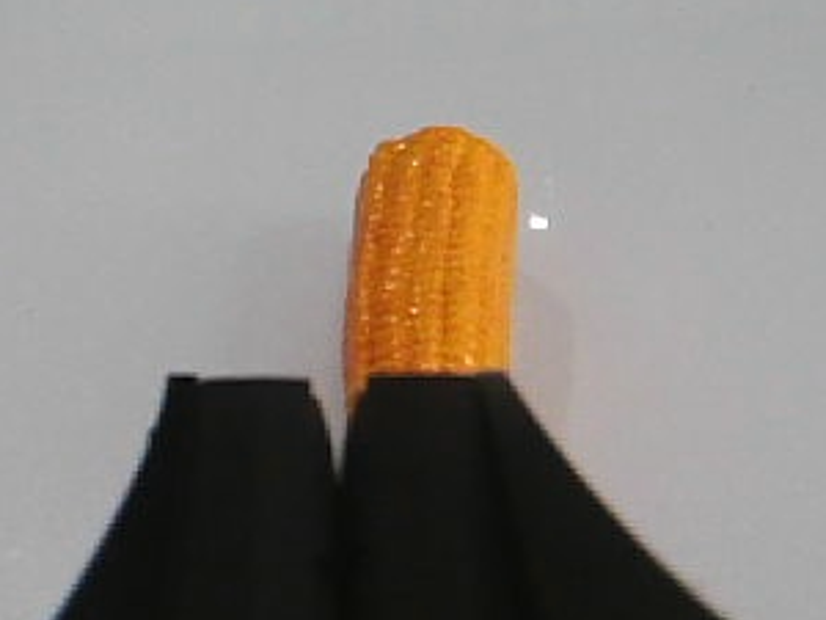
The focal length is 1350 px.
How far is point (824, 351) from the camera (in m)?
0.363
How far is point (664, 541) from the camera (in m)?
0.314
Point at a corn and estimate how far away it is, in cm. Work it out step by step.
Pixel: (430, 265)
Edge pixels: (354, 262), (513, 272)
Size in pixels = √((513 − 354)² + (272 − 262)²) = 159 px
Physical size ≈ 4.1 cm
Depth = focal length × physical size / size in pixels = 1350 × 4.1 / 159 = 34.8 cm
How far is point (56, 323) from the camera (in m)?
0.407
